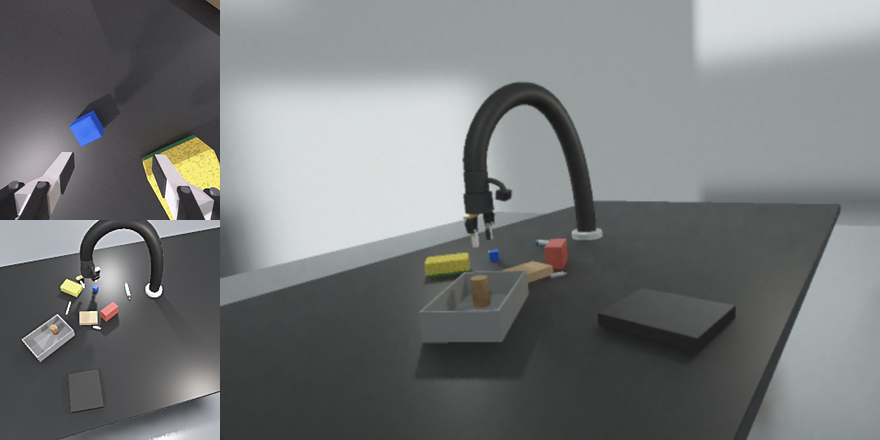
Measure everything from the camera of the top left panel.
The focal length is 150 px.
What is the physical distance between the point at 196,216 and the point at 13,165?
19.9 centimetres

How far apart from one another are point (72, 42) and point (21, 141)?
0.127m

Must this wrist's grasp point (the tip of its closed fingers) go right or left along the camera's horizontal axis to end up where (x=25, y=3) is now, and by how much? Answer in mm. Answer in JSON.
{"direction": "left", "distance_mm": 83}

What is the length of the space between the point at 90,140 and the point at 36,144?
0.245 ft

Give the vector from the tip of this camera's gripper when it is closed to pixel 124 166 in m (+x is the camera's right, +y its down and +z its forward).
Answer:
(0.015, 0.027, 0.059)

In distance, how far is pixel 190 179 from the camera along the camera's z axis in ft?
0.455

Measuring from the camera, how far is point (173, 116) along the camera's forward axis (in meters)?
0.162

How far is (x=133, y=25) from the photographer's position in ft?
0.468

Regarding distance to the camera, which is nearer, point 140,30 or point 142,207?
point 140,30

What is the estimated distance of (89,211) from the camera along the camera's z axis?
196mm

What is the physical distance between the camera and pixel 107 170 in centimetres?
18.1

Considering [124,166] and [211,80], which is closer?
[211,80]

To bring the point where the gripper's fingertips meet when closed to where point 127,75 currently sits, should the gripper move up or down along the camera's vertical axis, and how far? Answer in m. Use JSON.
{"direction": "up", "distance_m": 0.076}

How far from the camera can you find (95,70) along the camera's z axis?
15.4 cm

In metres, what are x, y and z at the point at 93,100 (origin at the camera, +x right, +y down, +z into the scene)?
(-0.018, -0.010, 0.161)

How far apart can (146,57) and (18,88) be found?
0.139 meters

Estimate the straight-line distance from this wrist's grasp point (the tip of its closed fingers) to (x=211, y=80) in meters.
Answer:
0.127

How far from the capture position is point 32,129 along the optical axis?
0.172 m

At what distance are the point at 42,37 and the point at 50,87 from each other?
49 millimetres

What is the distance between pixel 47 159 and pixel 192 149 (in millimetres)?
161

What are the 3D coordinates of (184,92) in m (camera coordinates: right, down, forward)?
(0.077, -0.019, 0.155)

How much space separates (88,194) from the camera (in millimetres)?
190

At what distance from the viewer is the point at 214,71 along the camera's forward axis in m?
0.149

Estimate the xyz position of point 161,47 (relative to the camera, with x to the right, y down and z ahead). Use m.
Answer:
(0.050, -0.061, 0.146)

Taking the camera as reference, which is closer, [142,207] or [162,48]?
[162,48]
